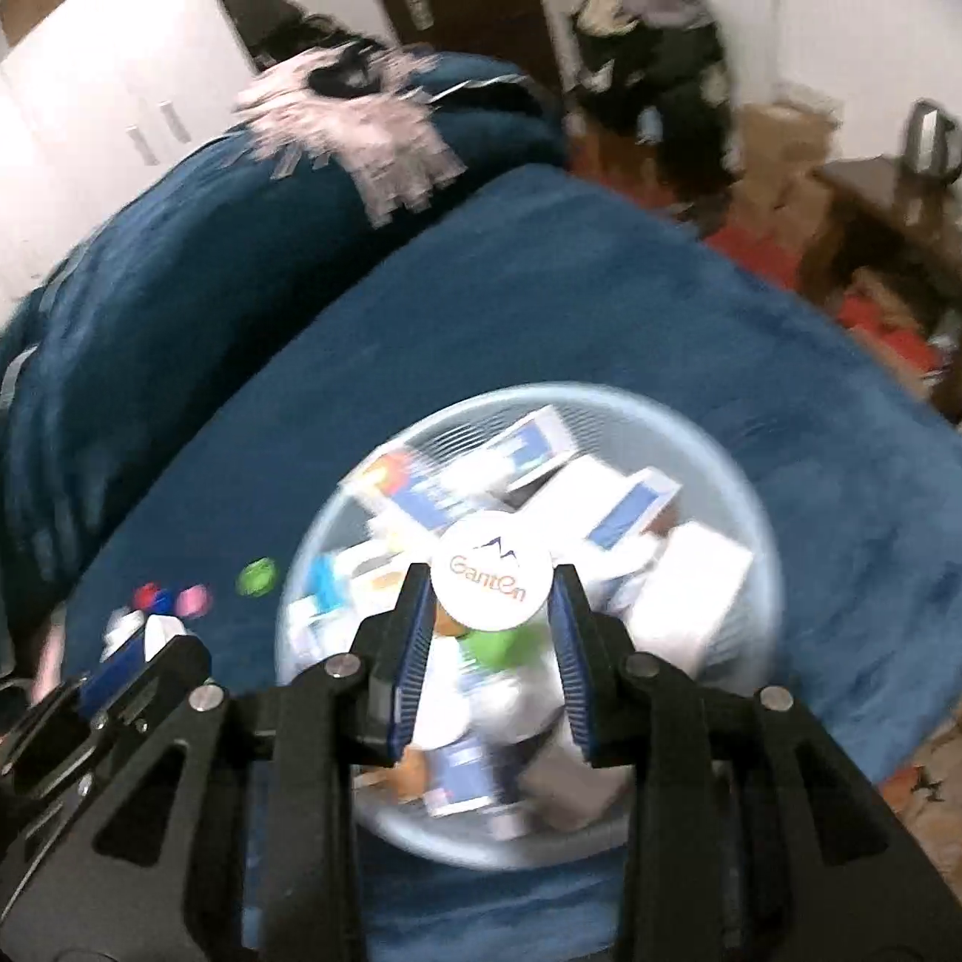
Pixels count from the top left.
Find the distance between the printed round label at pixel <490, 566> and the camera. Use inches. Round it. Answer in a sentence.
Seen from the camera, the printed round label at pixel <490, 566> lies at a depth of 5 inches.
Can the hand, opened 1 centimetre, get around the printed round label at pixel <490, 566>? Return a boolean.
False
